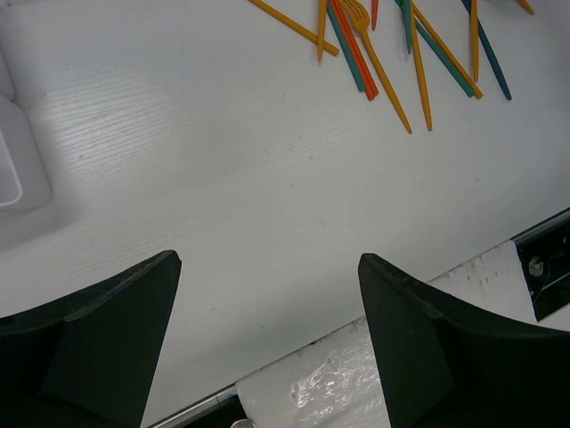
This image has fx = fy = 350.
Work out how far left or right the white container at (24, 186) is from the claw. 7.3 in left.
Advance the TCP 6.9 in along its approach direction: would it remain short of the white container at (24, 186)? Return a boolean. false
